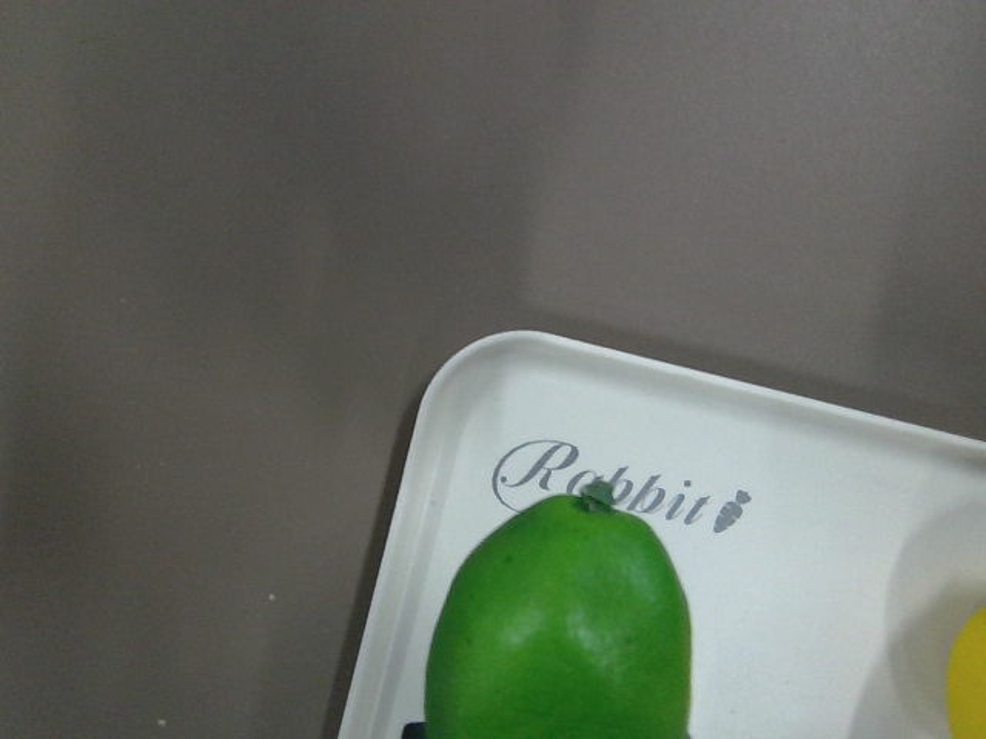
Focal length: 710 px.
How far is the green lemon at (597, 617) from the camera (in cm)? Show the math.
Physical span ≈ 5.1 cm
Edge pixels: (439, 617), (689, 617)
Span in pixels = 689 − 439 = 250 px
Depth = focal length × physical span / span in pixels = 710 × 5.1 / 250 = 14.5 cm
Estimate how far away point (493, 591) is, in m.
0.139
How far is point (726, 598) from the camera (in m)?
0.252
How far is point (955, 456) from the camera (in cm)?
24.5
